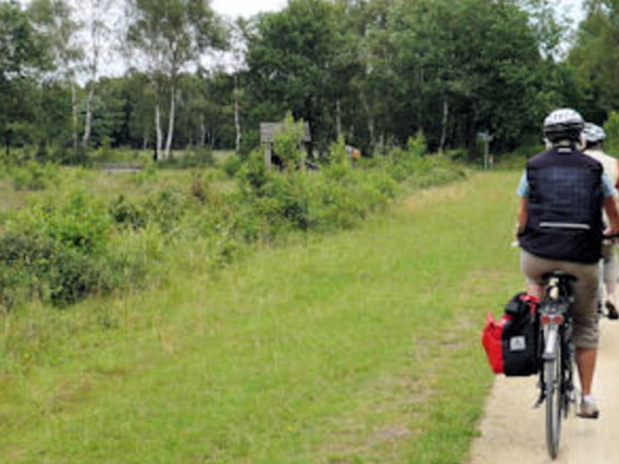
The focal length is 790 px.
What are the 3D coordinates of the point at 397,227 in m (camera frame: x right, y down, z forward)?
(2.09, -0.10, 18.63)

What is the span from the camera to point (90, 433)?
6.38 m

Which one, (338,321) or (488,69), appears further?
(488,69)

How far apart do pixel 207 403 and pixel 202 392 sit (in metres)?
0.30

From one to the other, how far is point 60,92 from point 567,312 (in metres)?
50.7

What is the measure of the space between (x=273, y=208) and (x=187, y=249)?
3339 mm

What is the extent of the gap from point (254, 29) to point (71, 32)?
47.6 feet

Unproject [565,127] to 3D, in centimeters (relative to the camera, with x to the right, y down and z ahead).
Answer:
(160, -65, 483)

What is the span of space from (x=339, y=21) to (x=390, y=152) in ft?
86.3

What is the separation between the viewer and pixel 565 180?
4709 millimetres

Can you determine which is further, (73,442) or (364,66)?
(364,66)

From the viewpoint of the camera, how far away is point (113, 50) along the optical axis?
51.0m

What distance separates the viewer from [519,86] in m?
51.4

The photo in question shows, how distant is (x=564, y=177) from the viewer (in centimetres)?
471

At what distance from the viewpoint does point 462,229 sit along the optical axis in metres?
18.0

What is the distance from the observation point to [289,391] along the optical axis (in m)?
7.08

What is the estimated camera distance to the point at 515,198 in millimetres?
26561

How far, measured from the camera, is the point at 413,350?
8.27m

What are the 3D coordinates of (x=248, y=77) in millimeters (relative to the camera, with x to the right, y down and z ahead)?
(-4520, -11538, 59137)

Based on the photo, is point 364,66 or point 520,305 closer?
point 520,305

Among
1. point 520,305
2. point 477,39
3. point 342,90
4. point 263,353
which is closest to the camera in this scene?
point 520,305

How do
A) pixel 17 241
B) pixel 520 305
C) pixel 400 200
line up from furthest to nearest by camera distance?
pixel 400 200 > pixel 17 241 > pixel 520 305

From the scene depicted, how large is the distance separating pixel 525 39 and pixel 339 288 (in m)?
44.6
